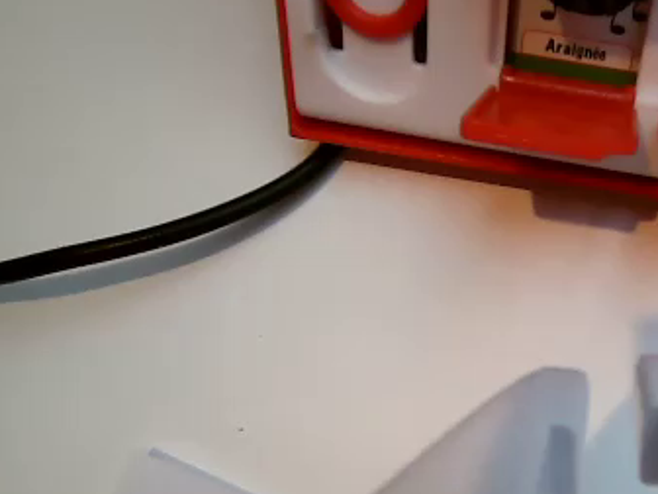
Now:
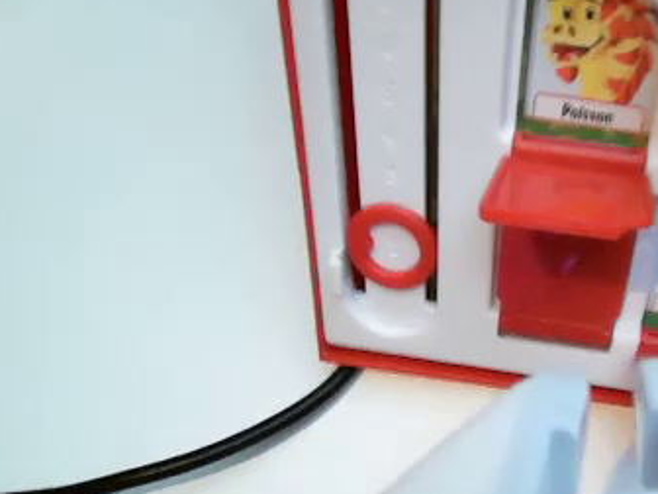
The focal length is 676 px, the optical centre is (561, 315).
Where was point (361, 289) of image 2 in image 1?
[337, 44]
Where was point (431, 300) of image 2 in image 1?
[420, 58]
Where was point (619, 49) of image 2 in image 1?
out of view
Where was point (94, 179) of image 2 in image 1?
out of view
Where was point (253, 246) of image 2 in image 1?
[221, 26]
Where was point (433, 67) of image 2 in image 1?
out of view
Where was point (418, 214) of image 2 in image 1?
out of view
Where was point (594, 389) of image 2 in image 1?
[607, 179]
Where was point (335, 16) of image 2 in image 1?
out of view
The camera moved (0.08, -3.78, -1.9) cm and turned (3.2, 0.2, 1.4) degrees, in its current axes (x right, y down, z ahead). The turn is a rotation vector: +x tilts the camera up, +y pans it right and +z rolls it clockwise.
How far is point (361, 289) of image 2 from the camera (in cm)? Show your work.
Same point in image 1: (337, 44)
Lens distortion: small
Without the rotation = (337, 44) rotated by (-3.2, -0.2, -1.4) degrees = (333, 92)
Shift in y = 92 - 289 = -197 px
Pixels from centre = 92 - 315 = -223 px
Depth = (focal length * move down - pixels from centre * move ahead) / shift = (676 * (-3.78) - (-223) * (-1.9)) / (-197) = (-2555.28 - 423.7) / (-197) = -2978.98 / (-197) = 15.1 cm
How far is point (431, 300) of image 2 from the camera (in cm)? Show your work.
Same point in image 1: (420, 58)
Lens distortion: small
Without the rotation = (420, 58) rotated by (-3.2, -0.2, -1.4) degrees = (415, 104)
Shift in y = 104 - 300 = -196 px
Pixels from centre = 104 - 315 = -211 px
Depth = (focal length * move down - pixels from centre * move ahead) / shift = (676 * (-3.78) - (-211) * (-1.9)) / (-196) = (-2555.28 - 400.9) / (-196) = -2956.18 / (-196) = 15.1 cm
